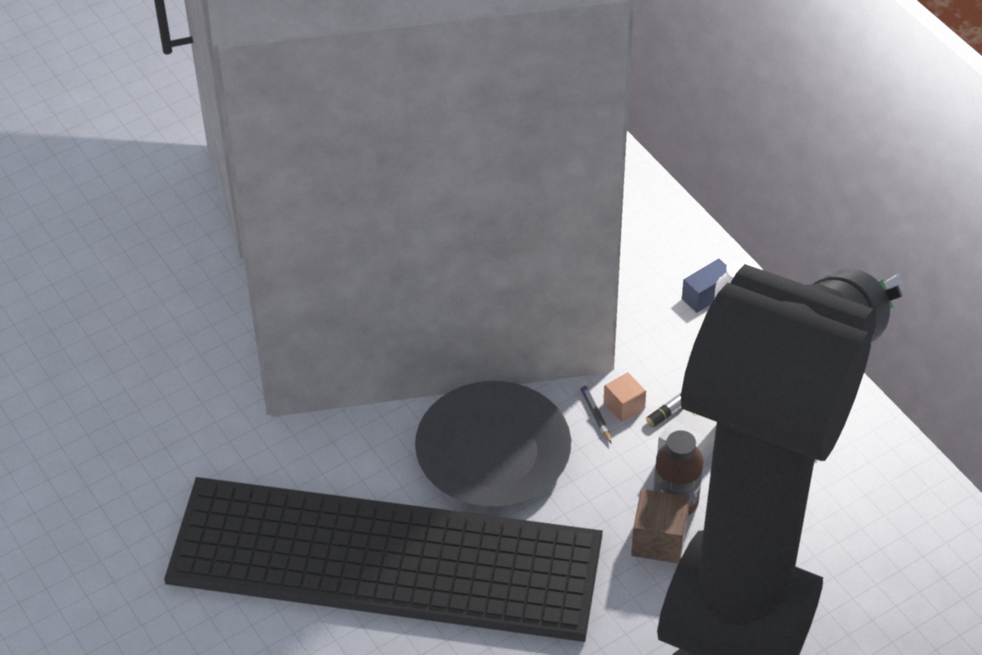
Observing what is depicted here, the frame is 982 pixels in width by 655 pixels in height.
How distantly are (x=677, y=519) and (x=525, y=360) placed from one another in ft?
0.87

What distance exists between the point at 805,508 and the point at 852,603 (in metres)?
0.41

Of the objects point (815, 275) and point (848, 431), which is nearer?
point (848, 431)

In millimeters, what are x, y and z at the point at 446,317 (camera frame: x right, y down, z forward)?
(-47, -11, 2287)

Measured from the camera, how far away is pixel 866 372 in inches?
116.50

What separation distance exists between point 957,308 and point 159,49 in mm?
1048

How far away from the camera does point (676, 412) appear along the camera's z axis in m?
2.37

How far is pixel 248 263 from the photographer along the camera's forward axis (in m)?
2.18

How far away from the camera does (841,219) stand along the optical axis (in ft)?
9.32

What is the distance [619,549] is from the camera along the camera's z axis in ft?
7.39

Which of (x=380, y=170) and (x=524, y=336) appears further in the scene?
(x=524, y=336)

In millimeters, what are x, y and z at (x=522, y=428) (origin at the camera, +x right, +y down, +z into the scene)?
(34, 109, 2350)

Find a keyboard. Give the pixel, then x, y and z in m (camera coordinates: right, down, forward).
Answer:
(387, 558), at (-0.106, 0.237, 2.229)

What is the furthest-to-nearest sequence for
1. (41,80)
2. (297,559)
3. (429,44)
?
(41,80), (297,559), (429,44)

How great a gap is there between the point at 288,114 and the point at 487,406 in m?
0.48

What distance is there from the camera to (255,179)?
208.5cm

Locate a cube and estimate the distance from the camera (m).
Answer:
(660,526), 2.210 m

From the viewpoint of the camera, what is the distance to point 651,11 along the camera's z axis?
303.7 cm

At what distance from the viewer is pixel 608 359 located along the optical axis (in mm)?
2385
